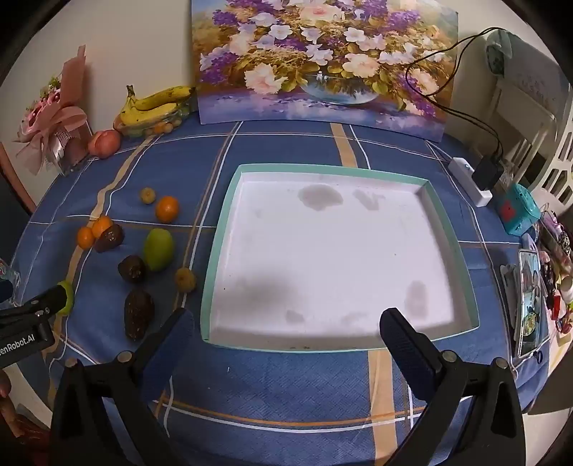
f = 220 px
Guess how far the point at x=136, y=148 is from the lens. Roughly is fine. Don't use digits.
Thirty-nine centimetres
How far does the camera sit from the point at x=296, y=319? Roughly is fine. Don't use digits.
Twenty-one centimetres
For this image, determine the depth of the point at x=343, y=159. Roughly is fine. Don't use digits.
Thirty-three centimetres
